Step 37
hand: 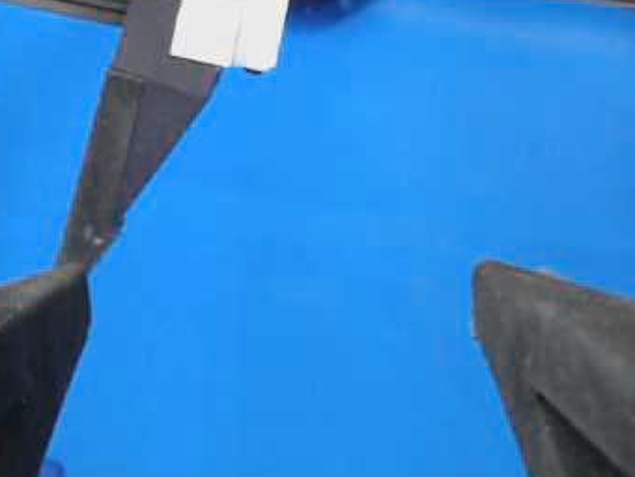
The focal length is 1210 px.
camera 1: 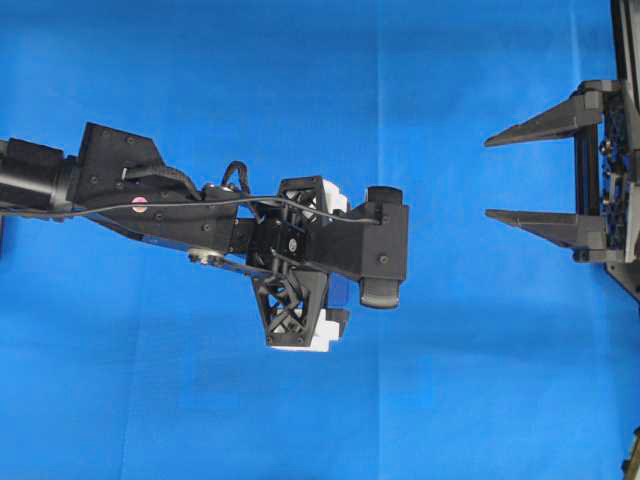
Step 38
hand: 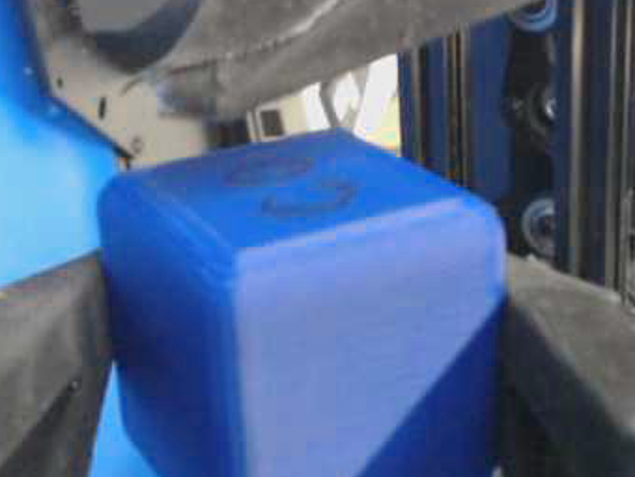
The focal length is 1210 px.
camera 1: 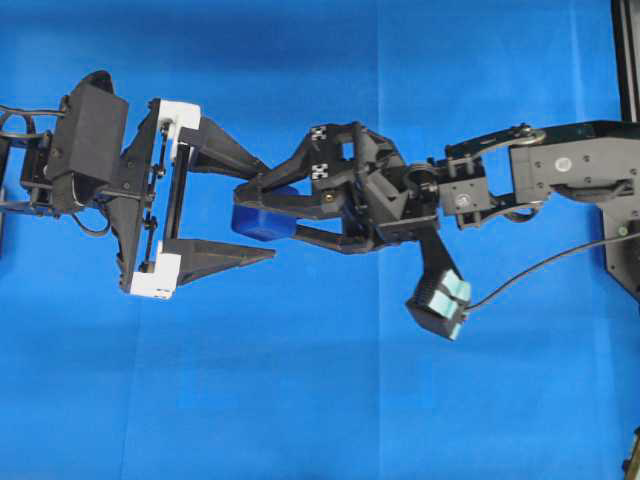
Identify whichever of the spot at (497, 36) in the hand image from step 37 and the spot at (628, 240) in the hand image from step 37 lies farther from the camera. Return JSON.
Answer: {"value": "spot at (497, 36) in the hand image from step 37"}
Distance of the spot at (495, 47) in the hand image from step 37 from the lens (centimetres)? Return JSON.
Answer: {"value_cm": 71.8}
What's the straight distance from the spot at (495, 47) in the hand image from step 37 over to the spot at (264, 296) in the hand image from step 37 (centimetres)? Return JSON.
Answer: {"value_cm": 26.1}
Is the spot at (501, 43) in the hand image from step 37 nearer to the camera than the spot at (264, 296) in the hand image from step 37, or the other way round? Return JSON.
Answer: {"value": "spot at (264, 296) in the hand image from step 37"}
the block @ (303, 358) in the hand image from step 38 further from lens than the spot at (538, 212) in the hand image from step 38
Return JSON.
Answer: {"value": false}
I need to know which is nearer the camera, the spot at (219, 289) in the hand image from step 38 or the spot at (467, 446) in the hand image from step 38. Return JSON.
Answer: {"value": "spot at (219, 289) in the hand image from step 38"}
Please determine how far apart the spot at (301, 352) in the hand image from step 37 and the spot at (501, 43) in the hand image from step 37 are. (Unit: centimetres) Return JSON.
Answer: {"value_cm": 28.8}
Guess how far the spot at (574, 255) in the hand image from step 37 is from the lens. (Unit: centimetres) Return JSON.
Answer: {"value_cm": 59.5}
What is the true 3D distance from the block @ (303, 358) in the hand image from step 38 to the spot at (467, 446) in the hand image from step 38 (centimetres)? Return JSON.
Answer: {"value_cm": 2.7}
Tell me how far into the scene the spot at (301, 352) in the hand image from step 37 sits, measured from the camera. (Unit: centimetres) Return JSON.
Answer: {"value_cm": 51.6}
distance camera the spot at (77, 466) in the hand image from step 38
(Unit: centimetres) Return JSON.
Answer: {"value_cm": 14.3}
